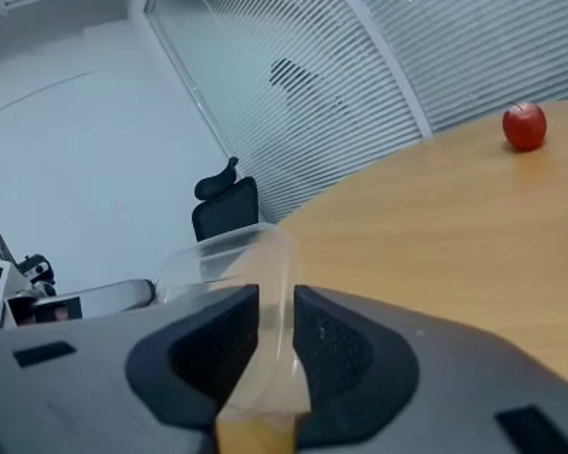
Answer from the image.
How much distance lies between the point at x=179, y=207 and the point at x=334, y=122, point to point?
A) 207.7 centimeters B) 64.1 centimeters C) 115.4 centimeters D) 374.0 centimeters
C)

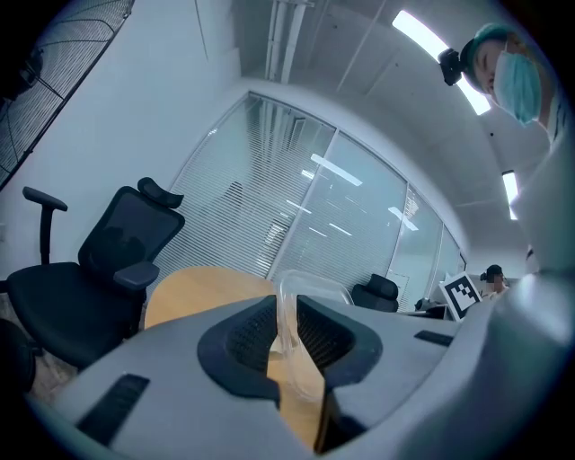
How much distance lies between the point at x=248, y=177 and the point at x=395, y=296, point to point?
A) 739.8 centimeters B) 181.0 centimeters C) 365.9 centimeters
B)

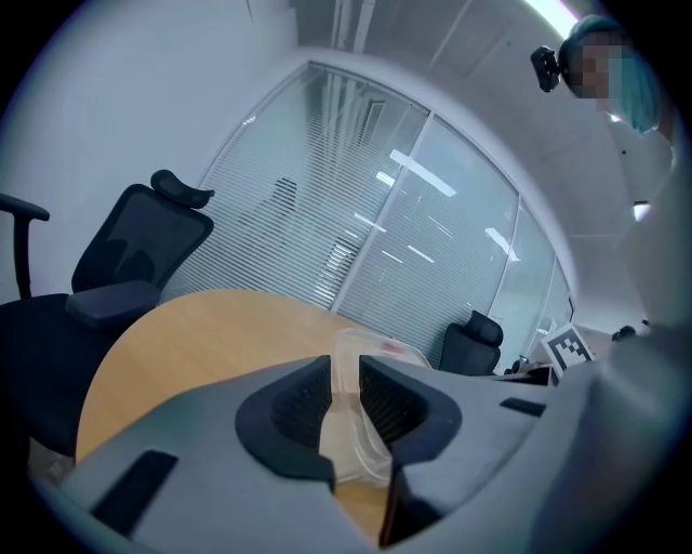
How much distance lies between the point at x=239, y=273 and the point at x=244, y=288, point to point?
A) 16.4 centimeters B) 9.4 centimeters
B)

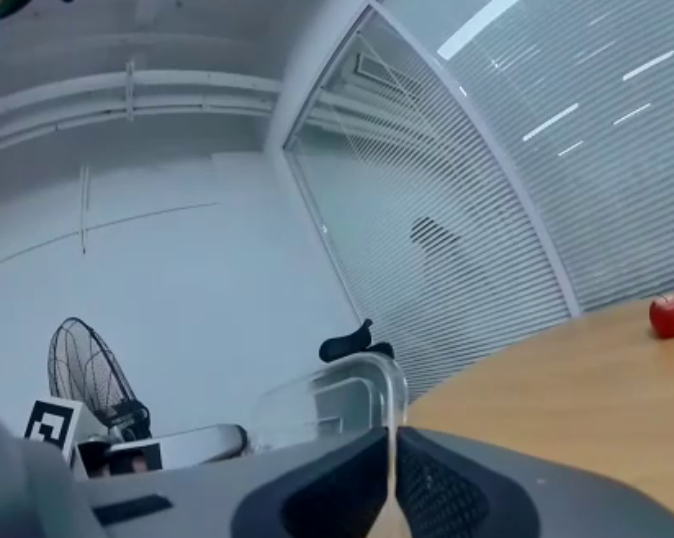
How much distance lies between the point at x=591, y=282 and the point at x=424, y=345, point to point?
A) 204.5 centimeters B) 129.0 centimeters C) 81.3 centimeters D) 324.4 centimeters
C)

